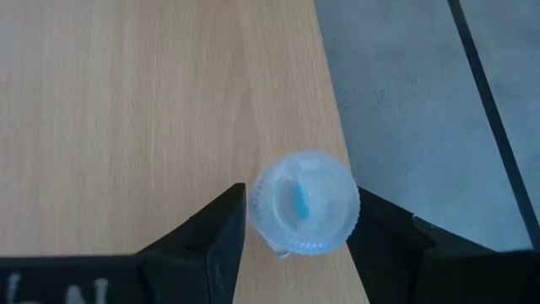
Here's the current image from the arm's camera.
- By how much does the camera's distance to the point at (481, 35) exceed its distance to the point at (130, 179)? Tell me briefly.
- Something like 135 cm.
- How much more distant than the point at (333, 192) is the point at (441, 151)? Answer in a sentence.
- The point at (441, 151) sits 117 cm further back.
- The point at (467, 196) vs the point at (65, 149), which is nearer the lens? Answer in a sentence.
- That's the point at (65, 149).
